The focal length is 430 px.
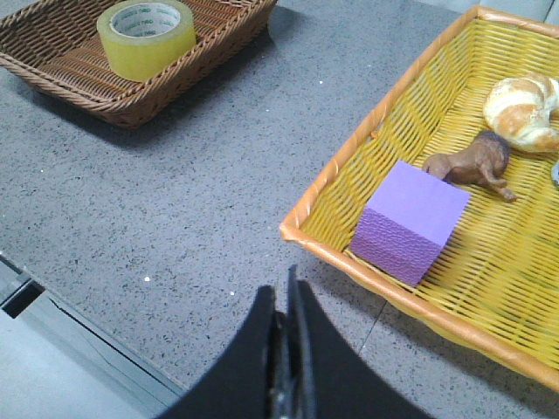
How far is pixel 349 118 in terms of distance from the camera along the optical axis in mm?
491

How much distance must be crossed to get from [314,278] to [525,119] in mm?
253

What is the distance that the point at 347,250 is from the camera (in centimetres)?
35.3

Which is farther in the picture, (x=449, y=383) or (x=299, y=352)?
(x=449, y=383)

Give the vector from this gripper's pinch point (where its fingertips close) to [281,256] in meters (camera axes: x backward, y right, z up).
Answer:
(-0.257, 0.001, -0.018)

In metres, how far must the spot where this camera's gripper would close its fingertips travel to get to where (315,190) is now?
0.217

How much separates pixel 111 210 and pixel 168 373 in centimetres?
16.9

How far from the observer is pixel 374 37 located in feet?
1.964

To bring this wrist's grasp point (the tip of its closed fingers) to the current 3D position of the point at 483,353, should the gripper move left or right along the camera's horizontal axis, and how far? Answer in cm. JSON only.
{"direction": "right", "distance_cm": 12.1}

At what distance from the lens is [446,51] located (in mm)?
459

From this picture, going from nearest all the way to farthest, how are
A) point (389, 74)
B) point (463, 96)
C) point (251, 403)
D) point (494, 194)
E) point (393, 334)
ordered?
point (251, 403)
point (393, 334)
point (494, 194)
point (463, 96)
point (389, 74)

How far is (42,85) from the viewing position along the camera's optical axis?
431 millimetres

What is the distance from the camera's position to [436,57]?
447 millimetres

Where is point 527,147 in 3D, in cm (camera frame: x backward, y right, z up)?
(-41.7, 24.1, 4.9)

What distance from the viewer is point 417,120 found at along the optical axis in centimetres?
43.7

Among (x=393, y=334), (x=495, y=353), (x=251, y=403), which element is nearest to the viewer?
(x=251, y=403)

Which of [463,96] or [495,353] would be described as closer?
[495,353]

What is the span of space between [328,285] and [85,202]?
24.4 centimetres

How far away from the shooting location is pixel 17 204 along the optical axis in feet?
1.361

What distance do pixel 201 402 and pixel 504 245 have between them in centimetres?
36.6

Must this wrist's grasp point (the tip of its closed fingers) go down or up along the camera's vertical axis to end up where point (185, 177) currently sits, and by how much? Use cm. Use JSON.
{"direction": "up", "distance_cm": 5.4}

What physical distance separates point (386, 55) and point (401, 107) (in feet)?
0.610

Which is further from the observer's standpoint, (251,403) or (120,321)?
(120,321)

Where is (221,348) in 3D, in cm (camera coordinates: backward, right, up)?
(-32.3, -4.1, -11.2)

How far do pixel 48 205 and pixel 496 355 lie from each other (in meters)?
0.390

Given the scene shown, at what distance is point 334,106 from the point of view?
1.655 feet

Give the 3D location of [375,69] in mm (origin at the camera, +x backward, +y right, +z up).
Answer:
(-551, 126, 166)
